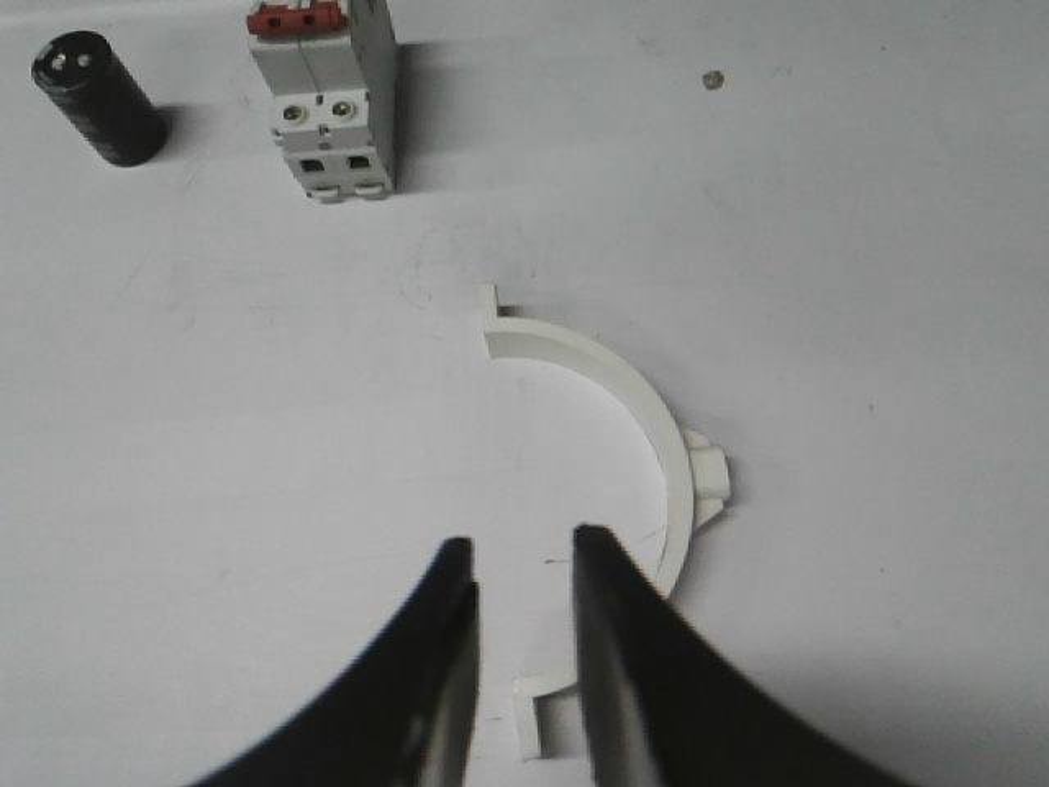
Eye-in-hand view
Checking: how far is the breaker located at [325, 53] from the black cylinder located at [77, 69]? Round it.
I'd say 10 cm.
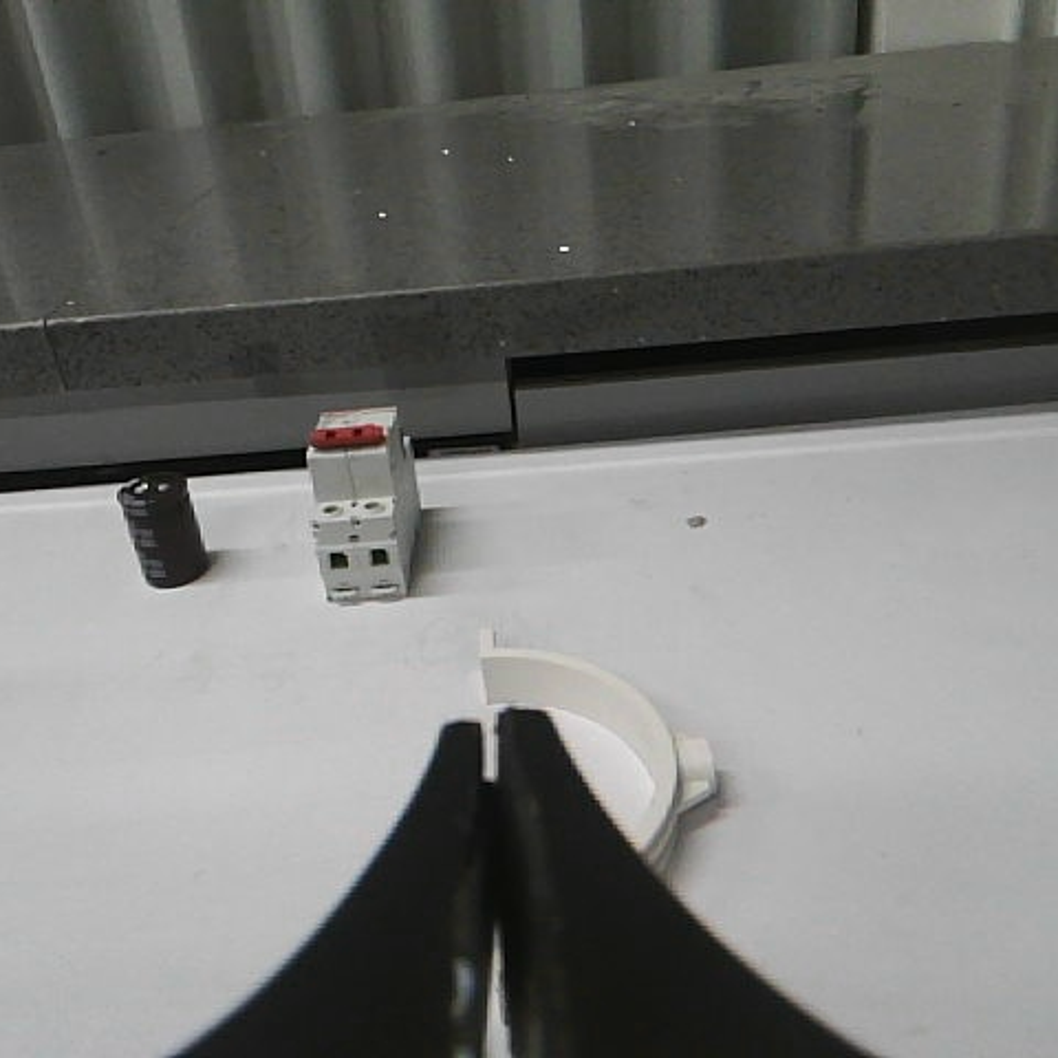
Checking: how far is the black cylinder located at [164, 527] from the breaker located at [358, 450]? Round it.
I'd say 10 cm.
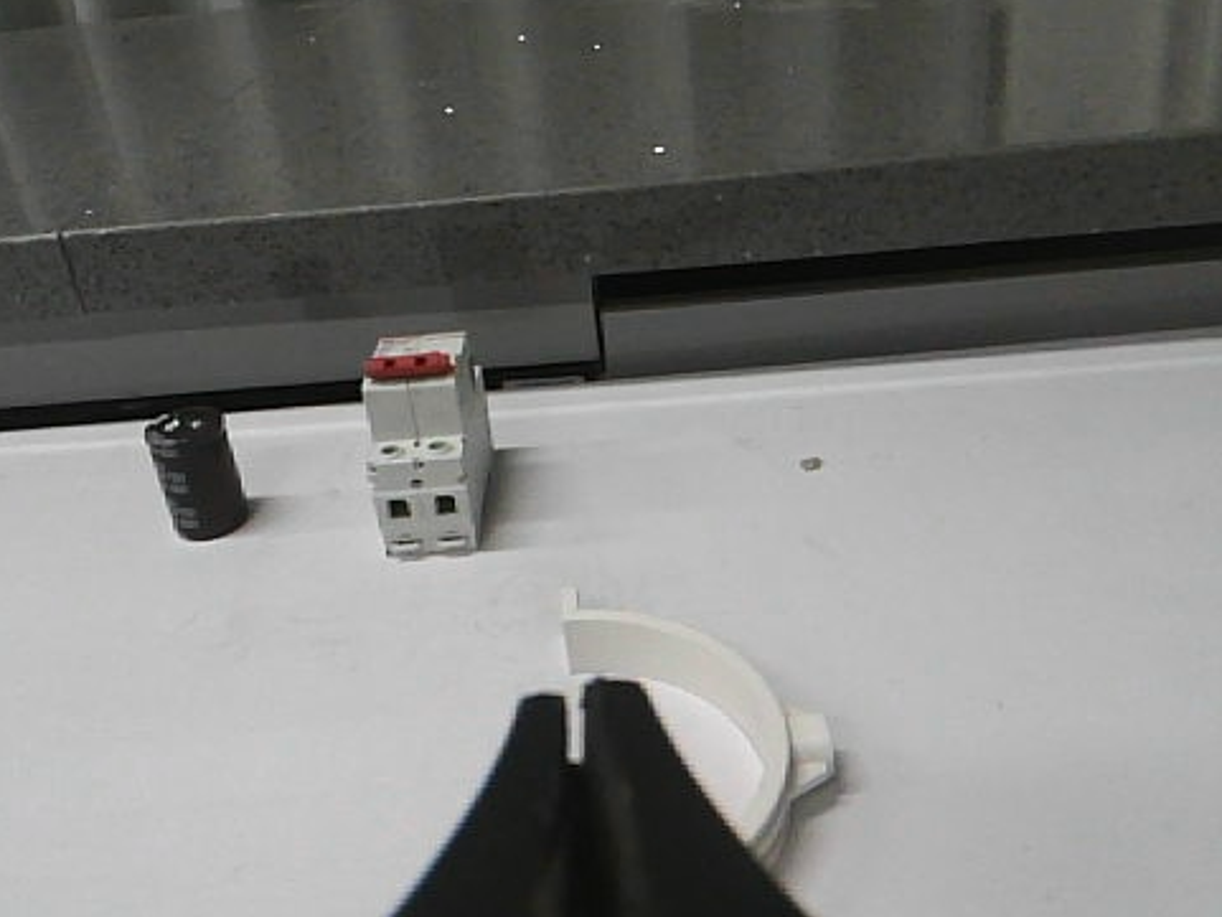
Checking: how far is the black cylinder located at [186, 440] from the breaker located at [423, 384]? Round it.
I'd say 10 cm.
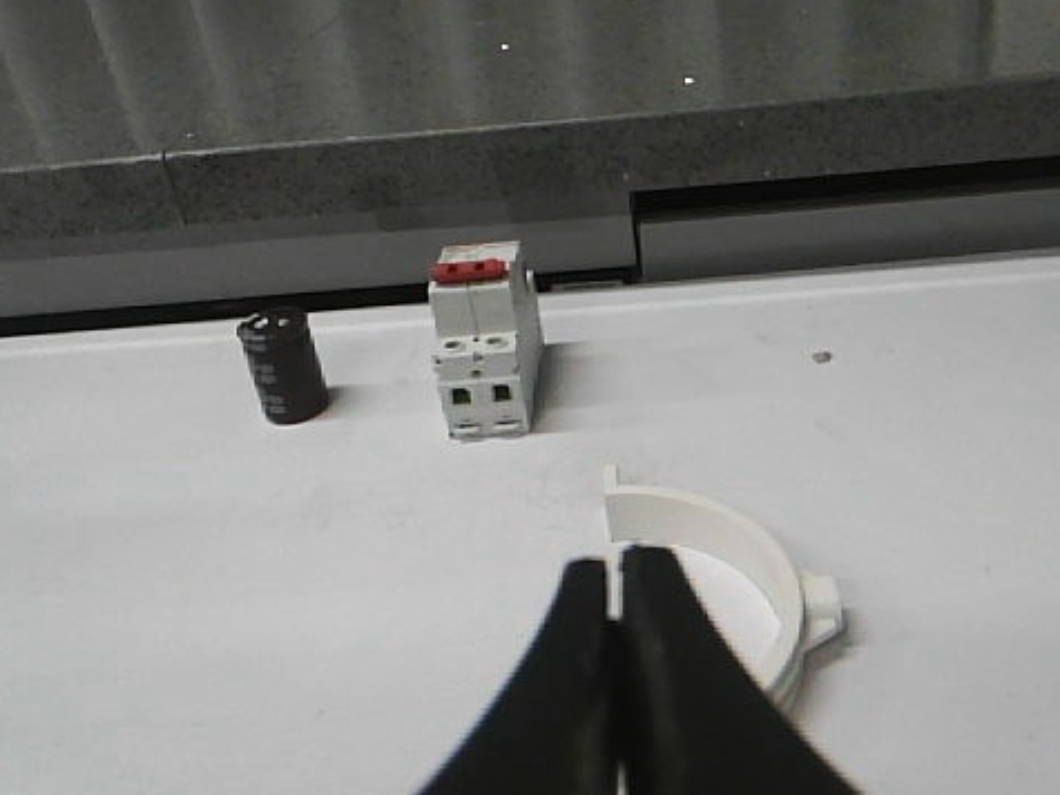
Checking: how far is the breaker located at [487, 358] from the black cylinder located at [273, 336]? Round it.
I'd say 10 cm.
